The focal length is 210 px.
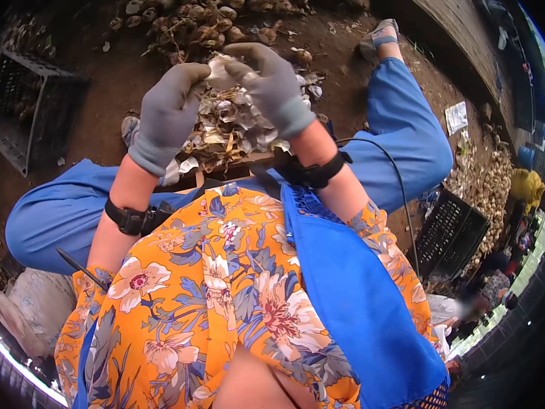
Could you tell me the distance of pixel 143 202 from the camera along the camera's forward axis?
9.35 inches

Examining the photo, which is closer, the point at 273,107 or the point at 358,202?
the point at 273,107

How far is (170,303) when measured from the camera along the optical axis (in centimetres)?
13.6

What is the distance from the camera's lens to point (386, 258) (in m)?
0.222

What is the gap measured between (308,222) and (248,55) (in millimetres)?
217

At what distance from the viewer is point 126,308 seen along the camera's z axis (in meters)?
0.123

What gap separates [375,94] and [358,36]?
25.2cm

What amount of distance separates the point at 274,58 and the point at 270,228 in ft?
0.660

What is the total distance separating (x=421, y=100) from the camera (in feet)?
1.113

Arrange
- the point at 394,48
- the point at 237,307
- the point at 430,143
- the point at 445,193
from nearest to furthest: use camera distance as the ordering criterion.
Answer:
1. the point at 237,307
2. the point at 430,143
3. the point at 394,48
4. the point at 445,193

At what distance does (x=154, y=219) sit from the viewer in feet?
0.869

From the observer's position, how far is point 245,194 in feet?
0.827

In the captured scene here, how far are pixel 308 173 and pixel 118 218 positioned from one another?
0.262 meters

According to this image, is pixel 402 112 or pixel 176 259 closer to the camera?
pixel 176 259

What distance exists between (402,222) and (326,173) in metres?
0.830

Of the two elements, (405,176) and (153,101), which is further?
(405,176)

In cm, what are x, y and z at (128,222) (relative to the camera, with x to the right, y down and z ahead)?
(-18.7, 2.5, 22.4)

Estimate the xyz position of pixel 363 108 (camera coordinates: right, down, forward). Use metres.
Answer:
(0.306, -0.316, 0.598)

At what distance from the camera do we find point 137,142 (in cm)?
20.9

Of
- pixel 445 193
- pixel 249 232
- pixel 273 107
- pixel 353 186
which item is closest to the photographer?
pixel 249 232

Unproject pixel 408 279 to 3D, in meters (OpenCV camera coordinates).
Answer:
(0.154, 0.084, 0.188)

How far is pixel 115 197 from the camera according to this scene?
21.6 centimetres

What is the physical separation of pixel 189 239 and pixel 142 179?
0.126 meters
